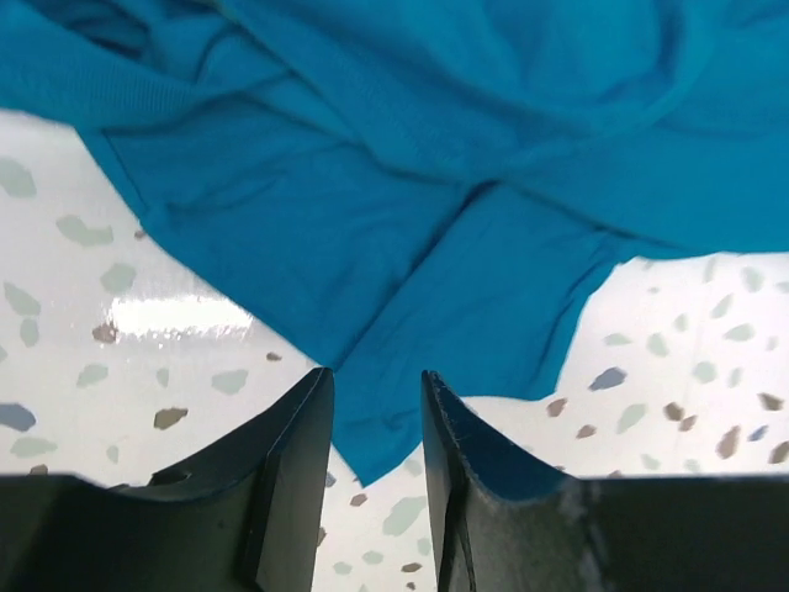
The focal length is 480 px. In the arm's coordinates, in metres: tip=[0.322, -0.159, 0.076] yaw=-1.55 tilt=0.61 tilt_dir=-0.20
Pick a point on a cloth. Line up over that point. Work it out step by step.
Cloth: pixel (412, 181)
Where the gripper would land: (359, 320)
Error right in the image ≈ 0.023 m
Error up in the image ≈ 0.059 m
Image right, in the arm's axes = (cos(yaw), sin(yaw)) = (cos(-1.55), sin(-1.55)) = (0.021, -1.000)
Image up, in the arm's axes = (-sin(yaw), cos(yaw)) = (1.000, 0.021)
Move = error right · image right + error up · image up = 0.023 · (0.021, -1.000) + 0.059 · (1.000, 0.021) = (0.059, -0.022) m
New position = tip + move = (0.322, -0.159) + (0.059, -0.022) = (0.381, -0.181) m
Length of the move = √(0.059² + (-0.022)²) = 0.063 m
Lined up already (within 0.02 m)? 0.063 ≥ 0.02, so no
